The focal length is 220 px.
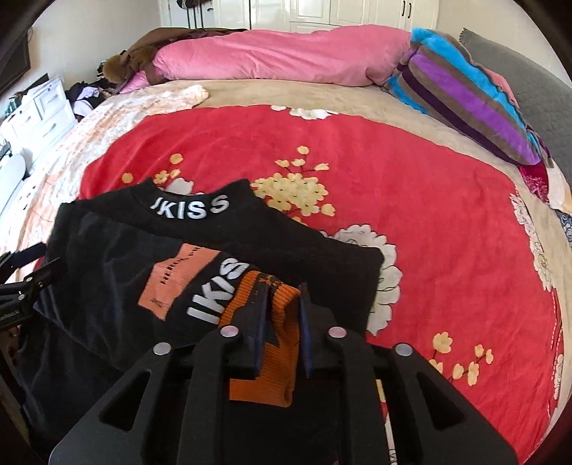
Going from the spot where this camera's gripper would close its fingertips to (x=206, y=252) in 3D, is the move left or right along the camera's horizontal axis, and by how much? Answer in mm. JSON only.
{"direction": "left", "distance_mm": 62}

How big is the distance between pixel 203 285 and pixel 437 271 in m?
0.216

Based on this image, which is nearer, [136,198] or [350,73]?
[136,198]

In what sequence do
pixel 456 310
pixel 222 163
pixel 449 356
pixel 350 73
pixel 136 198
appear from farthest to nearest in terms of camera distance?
pixel 350 73 > pixel 222 163 > pixel 136 198 > pixel 456 310 > pixel 449 356

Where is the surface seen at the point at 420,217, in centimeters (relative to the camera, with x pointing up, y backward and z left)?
(2.0, -22.0, -15.9)

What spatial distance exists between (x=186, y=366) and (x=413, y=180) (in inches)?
12.11

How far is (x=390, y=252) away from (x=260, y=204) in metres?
0.136

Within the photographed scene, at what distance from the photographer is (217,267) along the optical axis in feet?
0.487

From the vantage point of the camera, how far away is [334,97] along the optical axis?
1.500 ft

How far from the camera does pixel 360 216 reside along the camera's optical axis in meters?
0.220

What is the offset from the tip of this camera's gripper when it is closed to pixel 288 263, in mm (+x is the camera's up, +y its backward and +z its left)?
(15, -38, -2)

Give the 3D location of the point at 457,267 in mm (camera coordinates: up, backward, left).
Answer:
(-36, -184, -191)

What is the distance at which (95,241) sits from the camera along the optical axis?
0.167 meters

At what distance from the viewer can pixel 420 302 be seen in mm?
168

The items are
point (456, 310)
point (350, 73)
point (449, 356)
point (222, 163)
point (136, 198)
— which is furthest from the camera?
point (350, 73)

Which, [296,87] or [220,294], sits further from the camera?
[296,87]

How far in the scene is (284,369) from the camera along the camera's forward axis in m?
0.115

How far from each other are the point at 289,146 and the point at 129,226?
0.226 metres

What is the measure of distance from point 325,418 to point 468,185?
0.377 m

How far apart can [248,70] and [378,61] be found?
0.380m

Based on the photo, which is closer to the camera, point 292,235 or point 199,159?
point 292,235

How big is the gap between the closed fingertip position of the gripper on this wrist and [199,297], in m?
0.056

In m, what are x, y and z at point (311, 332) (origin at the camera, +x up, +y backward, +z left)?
(-0.037, -0.077, -0.010)

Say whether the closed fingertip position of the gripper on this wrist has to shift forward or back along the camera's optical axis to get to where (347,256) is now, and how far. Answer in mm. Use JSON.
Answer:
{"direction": "forward", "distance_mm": 35}

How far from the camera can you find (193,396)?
43 mm

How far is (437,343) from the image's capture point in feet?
0.468

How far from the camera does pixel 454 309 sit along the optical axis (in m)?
0.158
